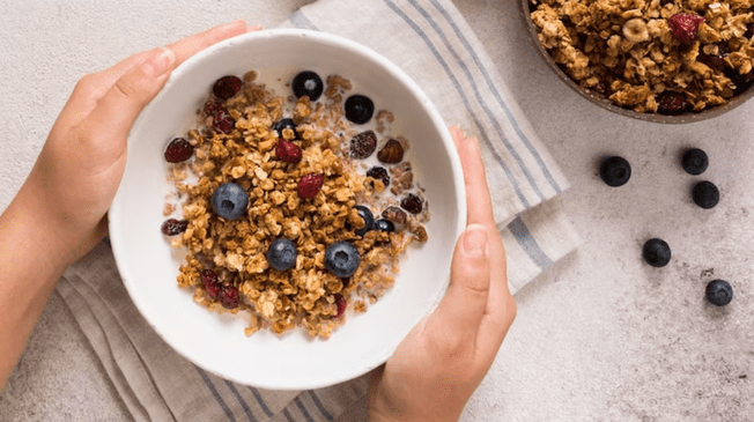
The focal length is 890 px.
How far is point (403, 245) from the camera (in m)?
0.416
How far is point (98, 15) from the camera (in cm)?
46.2
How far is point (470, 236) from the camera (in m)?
0.384
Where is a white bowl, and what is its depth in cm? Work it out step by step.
Position in the image: (227, 332)
Edge pixels: (220, 374), (352, 44)
Size in the image = sqrt((352 - 220)^2 + (374 - 44)^2) = 355 px
Physical size: about 16.2 cm
Depth = focal length * physical size / size in the image = 890 * 16.2 / 355 = 40.6 cm
